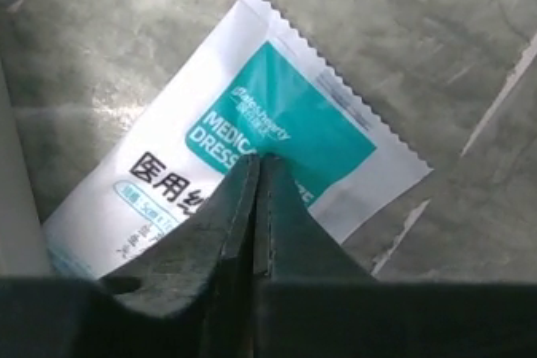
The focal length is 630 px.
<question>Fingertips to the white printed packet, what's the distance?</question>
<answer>approx. 0.019 m</answer>
